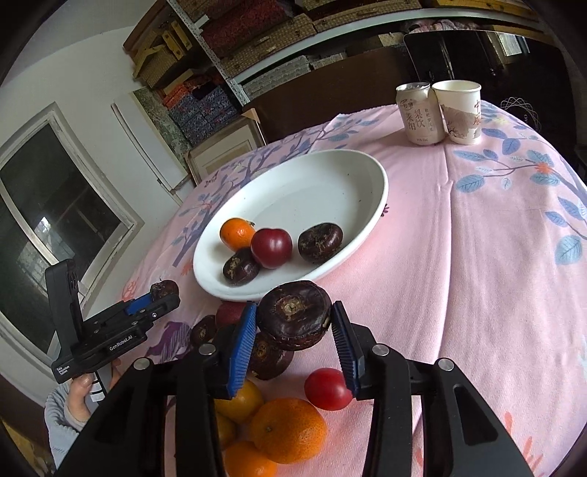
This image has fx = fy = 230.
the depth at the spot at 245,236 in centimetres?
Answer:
Approximately 25.3 cm.
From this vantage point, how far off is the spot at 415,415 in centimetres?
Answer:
Approximately 9.3 cm.
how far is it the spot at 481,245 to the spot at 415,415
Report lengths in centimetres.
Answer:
Approximately 13.7 cm.
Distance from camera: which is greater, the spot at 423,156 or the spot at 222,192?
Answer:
The spot at 222,192.
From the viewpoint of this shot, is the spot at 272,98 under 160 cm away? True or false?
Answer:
True.
